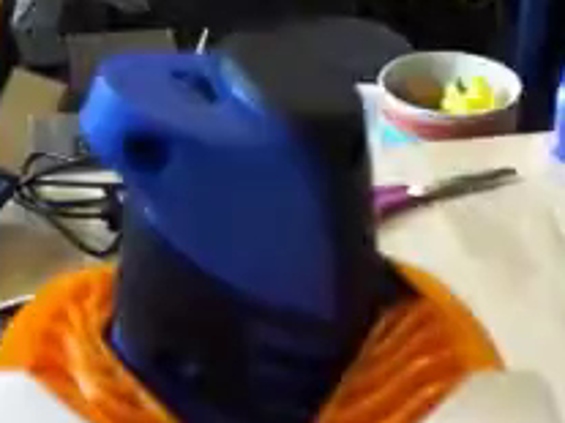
> Which one is more distant from the lens: pixel x=492, y=34 or pixel x=337, y=23? Answer in a sentence.
Pixel x=492, y=34, it's more distant.
> What's the distance to pixel x=479, y=15 from the camera position, in m? Answer in a sentence.
The depth is 2.40 m.
> What's the depth to pixel x=353, y=25, in m? Tell me briefly.
Estimated at 1.86 m.
> Distance from pixel x=492, y=34 to pixel x=353, y=25, in m? Answer in a sentence.
My estimate is 0.65 m.
